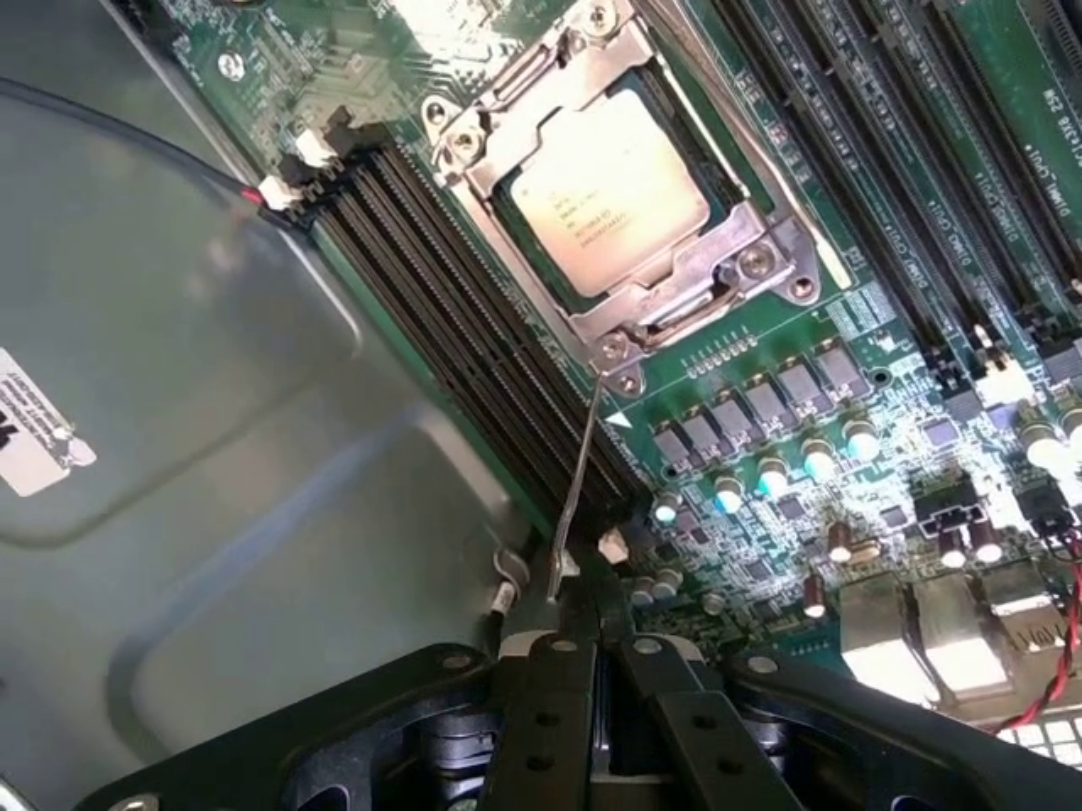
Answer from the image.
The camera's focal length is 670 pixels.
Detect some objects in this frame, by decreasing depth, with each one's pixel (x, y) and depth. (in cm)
black memory slot: [389, 223], 20.4 cm
green motherboard: [891, 391], 17.8 cm
silver CPU processor: [567, 166], 17.3 cm
metal CPU socket: [606, 191], 17.3 cm
black memory slot: [817, 147], 15.5 cm
black memory slot: [844, 103], 15.0 cm
black memory slot: [918, 120], 14.6 cm
black memory slot: [947, 48], 14.0 cm

